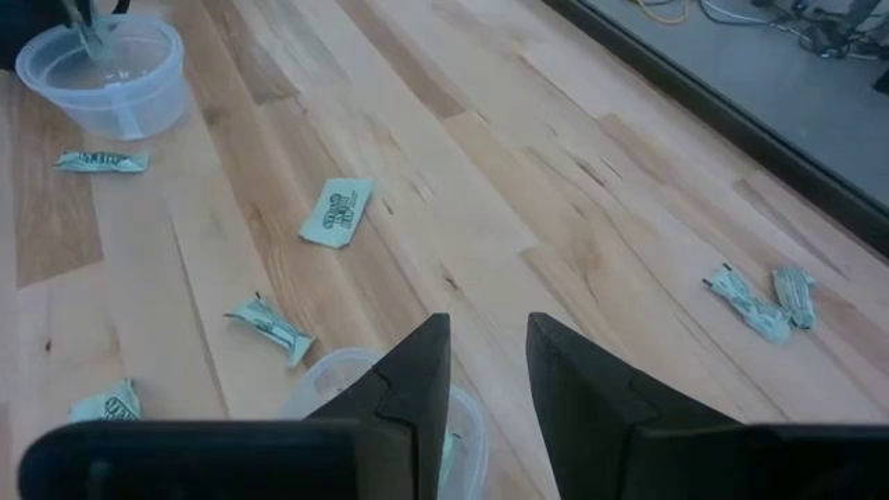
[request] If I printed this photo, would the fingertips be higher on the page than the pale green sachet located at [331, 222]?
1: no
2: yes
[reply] 1
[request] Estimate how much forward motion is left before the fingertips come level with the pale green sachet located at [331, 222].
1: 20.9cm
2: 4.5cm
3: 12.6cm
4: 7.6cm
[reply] 1
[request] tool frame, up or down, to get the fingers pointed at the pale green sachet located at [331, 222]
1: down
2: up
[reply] 1
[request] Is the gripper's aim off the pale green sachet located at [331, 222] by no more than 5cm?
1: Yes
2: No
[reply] 2
